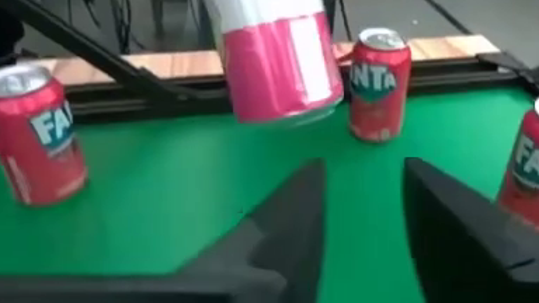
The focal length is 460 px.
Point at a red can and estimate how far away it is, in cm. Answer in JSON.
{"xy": [25, 108], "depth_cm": 37.3}
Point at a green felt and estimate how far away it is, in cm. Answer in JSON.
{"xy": [184, 171], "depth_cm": 47.8}
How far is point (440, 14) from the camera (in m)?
3.077
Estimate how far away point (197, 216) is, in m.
0.427
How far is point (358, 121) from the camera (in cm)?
52.8
